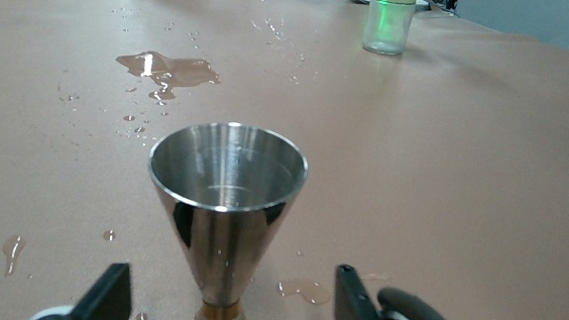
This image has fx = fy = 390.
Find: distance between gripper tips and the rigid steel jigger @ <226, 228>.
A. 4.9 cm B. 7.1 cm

B.

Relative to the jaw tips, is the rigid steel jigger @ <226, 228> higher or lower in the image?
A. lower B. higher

B.

